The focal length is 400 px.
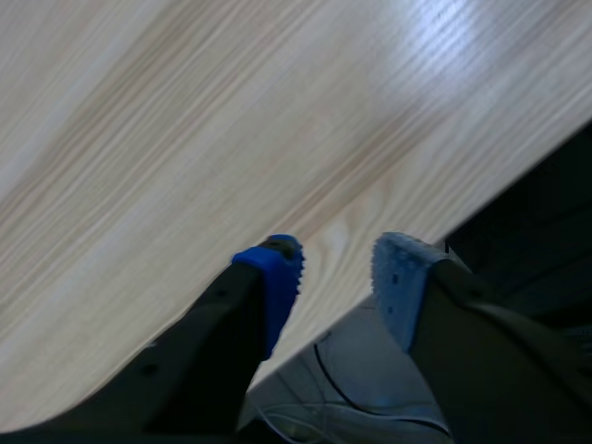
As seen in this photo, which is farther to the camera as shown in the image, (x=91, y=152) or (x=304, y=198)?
(x=91, y=152)

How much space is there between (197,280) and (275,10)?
0.145m

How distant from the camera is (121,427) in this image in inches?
2.44

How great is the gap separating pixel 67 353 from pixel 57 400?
2.9cm

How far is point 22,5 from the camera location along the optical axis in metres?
0.293

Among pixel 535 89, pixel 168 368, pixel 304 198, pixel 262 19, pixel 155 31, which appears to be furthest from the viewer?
pixel 155 31

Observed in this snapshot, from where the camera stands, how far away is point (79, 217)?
248 mm

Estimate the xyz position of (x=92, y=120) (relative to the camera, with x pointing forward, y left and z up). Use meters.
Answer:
(0.252, 0.128, 0.064)

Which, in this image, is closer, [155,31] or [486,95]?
[486,95]

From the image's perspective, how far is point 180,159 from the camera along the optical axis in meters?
0.221

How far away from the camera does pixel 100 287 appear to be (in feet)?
0.769

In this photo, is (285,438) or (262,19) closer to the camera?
(262,19)

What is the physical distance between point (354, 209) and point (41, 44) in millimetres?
255

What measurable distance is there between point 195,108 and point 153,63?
4.5 centimetres

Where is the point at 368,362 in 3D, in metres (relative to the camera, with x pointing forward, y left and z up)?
(0.889, -0.165, -0.321)

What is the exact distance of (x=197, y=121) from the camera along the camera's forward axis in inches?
8.62

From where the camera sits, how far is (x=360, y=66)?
0.185 meters

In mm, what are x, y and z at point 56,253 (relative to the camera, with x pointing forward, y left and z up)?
(252, 151, -20)

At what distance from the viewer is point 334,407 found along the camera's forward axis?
35.75 inches

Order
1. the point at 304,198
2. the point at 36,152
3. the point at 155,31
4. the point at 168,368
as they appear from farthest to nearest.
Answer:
1. the point at 36,152
2. the point at 155,31
3. the point at 304,198
4. the point at 168,368

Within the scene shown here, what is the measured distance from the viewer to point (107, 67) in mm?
252

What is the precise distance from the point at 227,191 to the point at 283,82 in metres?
0.062

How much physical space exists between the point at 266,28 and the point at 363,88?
6.5 centimetres
